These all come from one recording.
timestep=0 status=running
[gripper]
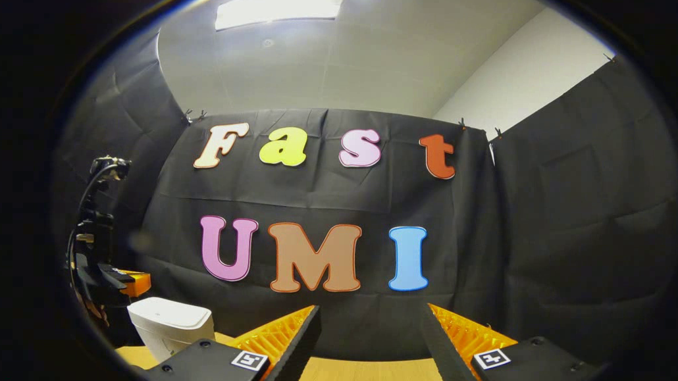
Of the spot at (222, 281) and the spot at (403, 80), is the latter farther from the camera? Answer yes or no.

Yes

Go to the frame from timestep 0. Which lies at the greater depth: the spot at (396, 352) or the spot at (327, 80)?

spot at (327, 80)

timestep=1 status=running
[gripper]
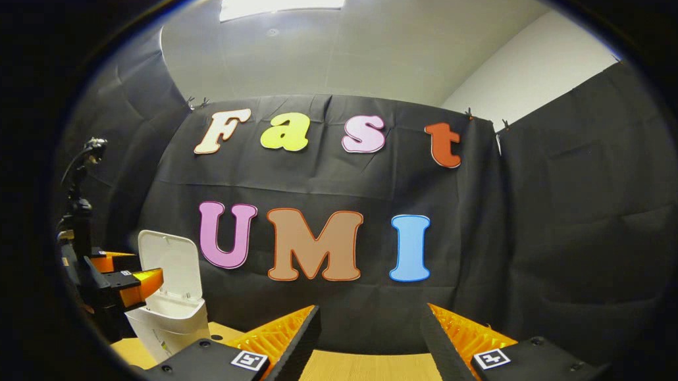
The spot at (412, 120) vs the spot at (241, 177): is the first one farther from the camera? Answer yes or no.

Yes

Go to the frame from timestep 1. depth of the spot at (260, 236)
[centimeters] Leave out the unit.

80

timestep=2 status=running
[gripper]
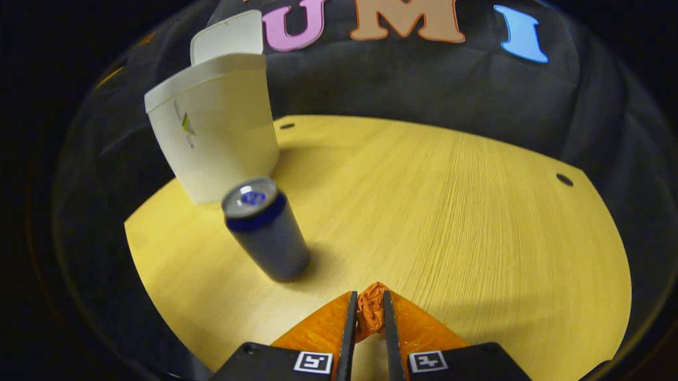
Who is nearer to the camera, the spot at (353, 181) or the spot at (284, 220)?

spot at (284, 220)

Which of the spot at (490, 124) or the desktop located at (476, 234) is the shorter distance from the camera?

desktop located at (476, 234)

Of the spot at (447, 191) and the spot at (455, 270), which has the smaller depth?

spot at (455, 270)

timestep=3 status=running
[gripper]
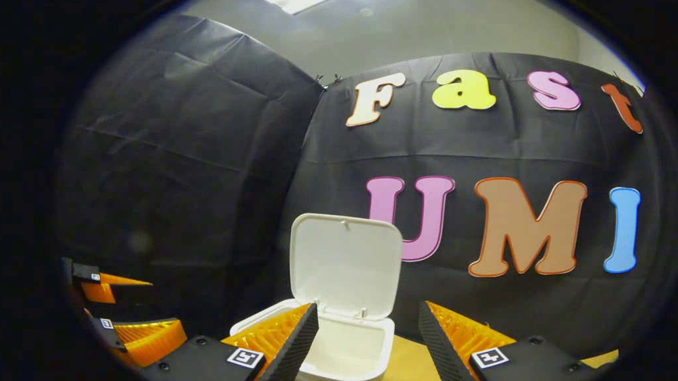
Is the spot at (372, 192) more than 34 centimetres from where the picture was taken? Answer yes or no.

Yes

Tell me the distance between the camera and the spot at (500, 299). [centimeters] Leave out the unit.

42

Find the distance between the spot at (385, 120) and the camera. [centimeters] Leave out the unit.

86

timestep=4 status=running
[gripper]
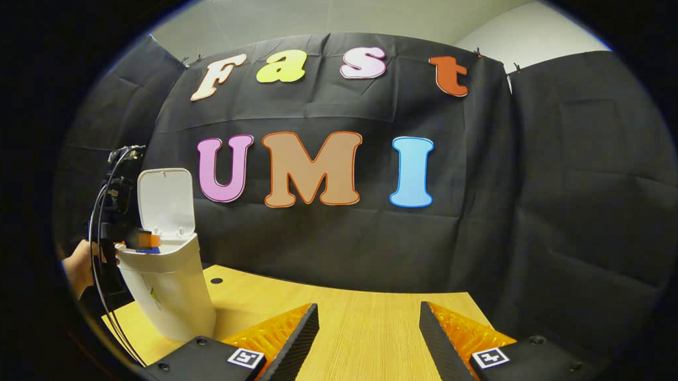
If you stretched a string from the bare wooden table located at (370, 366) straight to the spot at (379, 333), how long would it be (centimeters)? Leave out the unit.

15

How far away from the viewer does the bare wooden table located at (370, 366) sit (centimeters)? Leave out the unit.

32

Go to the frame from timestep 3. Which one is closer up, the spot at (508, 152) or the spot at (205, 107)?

spot at (508, 152)

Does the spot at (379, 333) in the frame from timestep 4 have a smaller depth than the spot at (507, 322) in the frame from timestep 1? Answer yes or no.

Yes

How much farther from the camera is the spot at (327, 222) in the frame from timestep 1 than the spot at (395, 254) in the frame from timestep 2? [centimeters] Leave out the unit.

59

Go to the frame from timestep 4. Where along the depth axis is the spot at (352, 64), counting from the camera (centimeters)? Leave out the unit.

82

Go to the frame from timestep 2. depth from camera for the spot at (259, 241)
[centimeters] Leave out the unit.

17

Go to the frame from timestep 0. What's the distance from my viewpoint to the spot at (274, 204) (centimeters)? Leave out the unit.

87

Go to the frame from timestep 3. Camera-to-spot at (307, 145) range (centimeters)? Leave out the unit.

114

